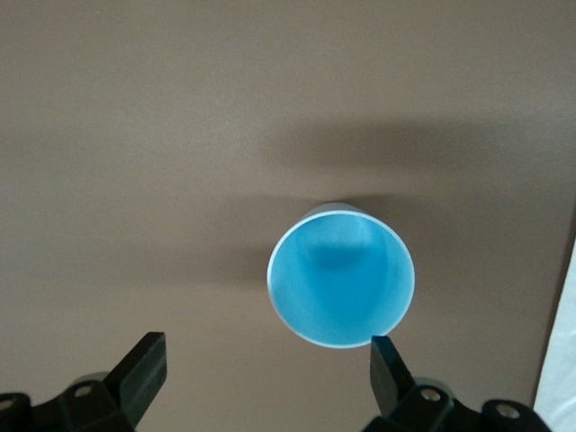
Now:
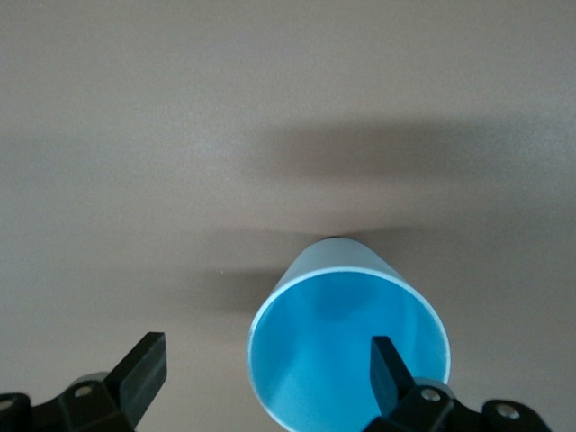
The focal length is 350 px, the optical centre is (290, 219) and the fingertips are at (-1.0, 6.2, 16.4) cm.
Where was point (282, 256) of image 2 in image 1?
[289, 218]
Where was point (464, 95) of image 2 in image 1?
[453, 99]
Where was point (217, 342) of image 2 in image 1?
[233, 293]
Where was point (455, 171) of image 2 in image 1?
[443, 161]
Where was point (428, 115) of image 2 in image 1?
[422, 114]
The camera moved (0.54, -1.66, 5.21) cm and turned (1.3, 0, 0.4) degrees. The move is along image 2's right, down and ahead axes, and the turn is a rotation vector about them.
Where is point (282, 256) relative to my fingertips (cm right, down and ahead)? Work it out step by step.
In image 1: (289, 218)
Lens distortion: small
Corrected for the turn = (289, 218) rotated by (-1.3, 0, -0.4) degrees = (289, 226)
Parallax in y = 226 - 256 = -30 px
Pixels from centre = 226 - 219 = 7 px
Depth = (focal length · move down - pixels from centre · move ahead) / parallax = (350 · (-1.66) - 7 · 5.21) / (-30) = (-581 - 36.47) / (-30) = -617.47 / (-30) = 20.6 cm
Right of the camera = (x - centre x) · depth / focal length = (282 - 290) · 20.6 / 350 = -0.5 cm
Down from the camera = (y - centre y) · depth / focal length = (256 - 219) · 20.6 / 350 = 2.2 cm
Offset = (right, down, depth) - fingertips = (-0.5, 2.2, 20.6) - (-1.0, 6.2, 16.4) = (0.5, -4.0, 4.2) cm
Between the fingers? no
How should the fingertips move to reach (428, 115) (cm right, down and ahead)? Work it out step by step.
In image 1: (422, 114)
Lens distortion: small
Corrected for the turn = (422, 114) rotated by (-1.3, 0, -0.4) degrees = (420, 122)
Parallax in x = 420 - 428 = -8 px, too small to triangulate
Depth ≈ 18.7 cm
Right of the camera = (x - centre x) · depth / focal length = (428 - 290) · 18.7 / 350 = 7.4 cm
Down from the camera = (y - centre y) · depth / focal length = (115 - 219) · 18.7 / 350 = -5.6 cm
Offset = (right, down, depth) - fingertips = (7.4, -5.6, 18.7) - (-1.0, 6.2, 16.4) = (8.4, -11.8, 2.3) cm
Between the fingers? no
